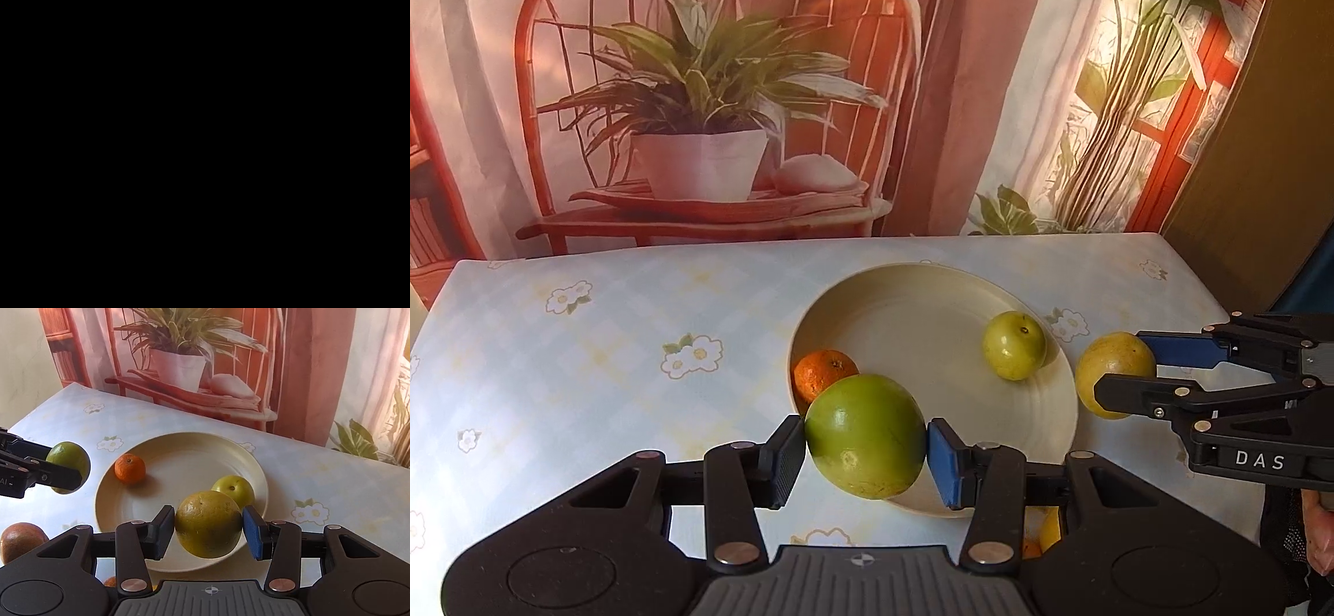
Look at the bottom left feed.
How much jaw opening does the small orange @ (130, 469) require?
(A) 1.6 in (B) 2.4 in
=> A
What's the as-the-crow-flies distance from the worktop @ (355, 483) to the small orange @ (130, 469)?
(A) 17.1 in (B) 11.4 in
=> B
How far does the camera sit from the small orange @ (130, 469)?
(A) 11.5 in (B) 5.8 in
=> A
